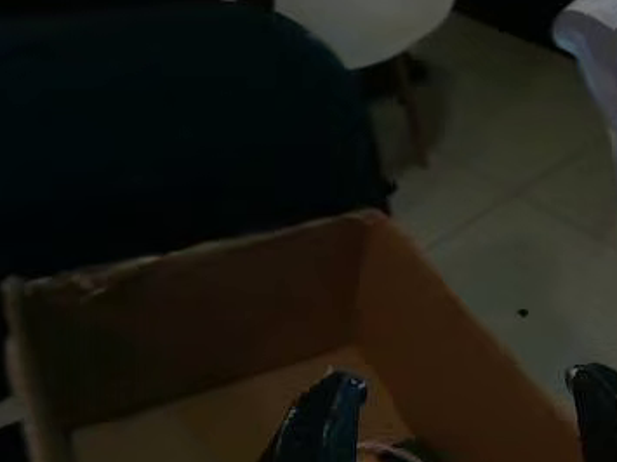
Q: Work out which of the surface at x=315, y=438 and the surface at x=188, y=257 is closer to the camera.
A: the surface at x=315, y=438
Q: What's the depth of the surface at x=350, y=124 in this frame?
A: 63.5 cm
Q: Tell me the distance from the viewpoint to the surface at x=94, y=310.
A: 55.3 cm
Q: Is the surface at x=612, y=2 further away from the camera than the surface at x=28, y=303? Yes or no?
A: no
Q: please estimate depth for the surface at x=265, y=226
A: 61.5 cm
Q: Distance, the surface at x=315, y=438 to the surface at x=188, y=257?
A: 49.2 cm
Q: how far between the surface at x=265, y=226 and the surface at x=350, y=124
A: 11.9 cm
